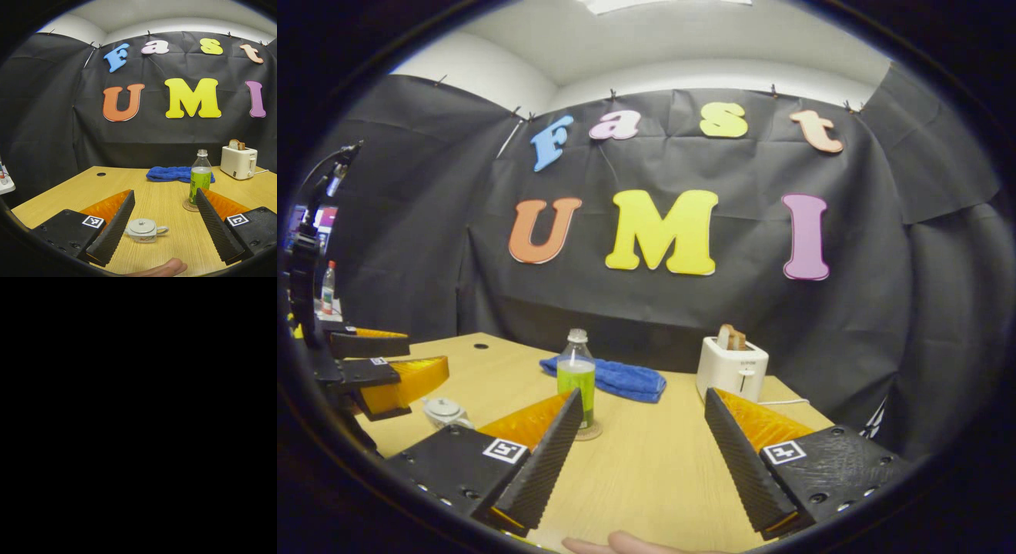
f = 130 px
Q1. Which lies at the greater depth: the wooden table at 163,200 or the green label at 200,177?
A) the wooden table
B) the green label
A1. A

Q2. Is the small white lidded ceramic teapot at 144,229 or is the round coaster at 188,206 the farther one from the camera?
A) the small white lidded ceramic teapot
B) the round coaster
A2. B

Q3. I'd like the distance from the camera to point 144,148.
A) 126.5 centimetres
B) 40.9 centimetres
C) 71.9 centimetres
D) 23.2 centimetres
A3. C

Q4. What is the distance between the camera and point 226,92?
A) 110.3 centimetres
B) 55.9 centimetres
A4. B

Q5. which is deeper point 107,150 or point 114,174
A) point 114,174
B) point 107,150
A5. B

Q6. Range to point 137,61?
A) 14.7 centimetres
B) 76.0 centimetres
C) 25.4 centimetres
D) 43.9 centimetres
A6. B

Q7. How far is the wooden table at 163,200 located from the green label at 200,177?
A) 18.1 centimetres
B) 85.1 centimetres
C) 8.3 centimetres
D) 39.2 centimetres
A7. A

